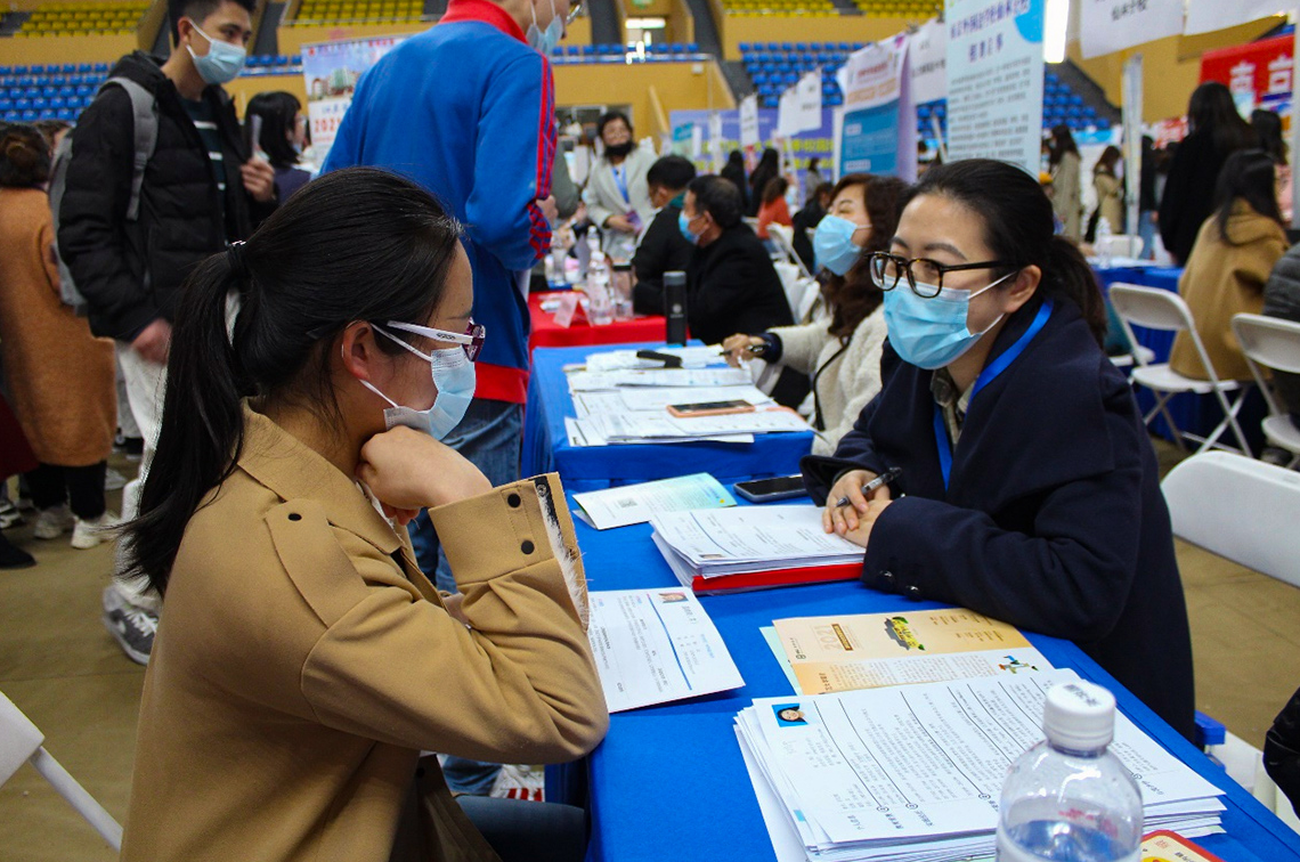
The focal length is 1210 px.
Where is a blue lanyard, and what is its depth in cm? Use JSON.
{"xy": [984, 382], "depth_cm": 129.4}
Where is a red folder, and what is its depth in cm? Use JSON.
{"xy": [776, 578], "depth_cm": 126.2}
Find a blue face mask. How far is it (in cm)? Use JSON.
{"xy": [932, 324], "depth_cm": 135.8}
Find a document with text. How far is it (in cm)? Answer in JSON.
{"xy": [657, 648], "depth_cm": 112.8}
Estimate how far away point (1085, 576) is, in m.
1.147
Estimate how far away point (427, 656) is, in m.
0.908
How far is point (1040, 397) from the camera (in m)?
1.219
